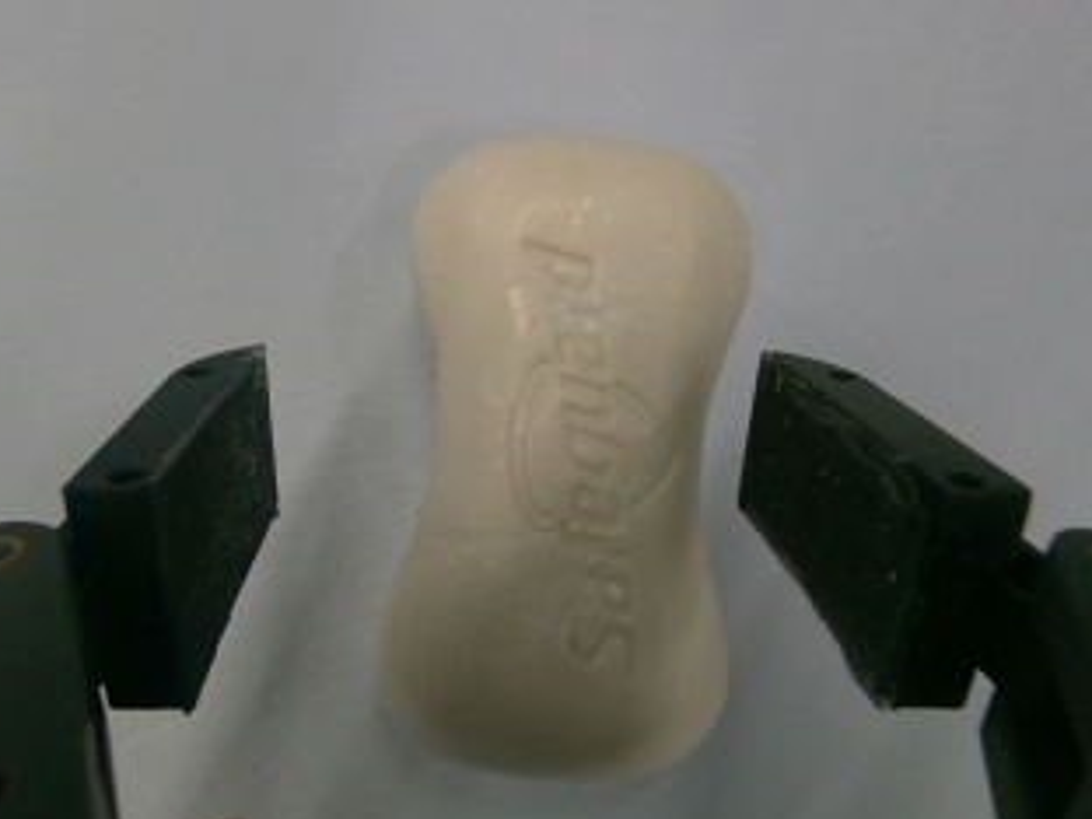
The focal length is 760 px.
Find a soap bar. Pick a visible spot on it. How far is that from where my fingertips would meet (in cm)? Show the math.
Where the fingertips would meet: at (495, 387), depth ≈ 10.8 cm
Soap bar: at (551, 631), depth ≈ 10.0 cm
Ahead = object depth - fingertip depth = 10.0 - 10.8 = -0.8 cm
Right of the fingertips ≈ 0.7 cm
Down from the fingertips ≈ 3.2 cm
Straight-line distance = √(ahead² + right² + down²) = √((-0.8)² + 0.7² + 3.2²) = 3.4 cm
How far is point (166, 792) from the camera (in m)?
0.13
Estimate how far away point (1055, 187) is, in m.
0.14
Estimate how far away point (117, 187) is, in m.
0.14
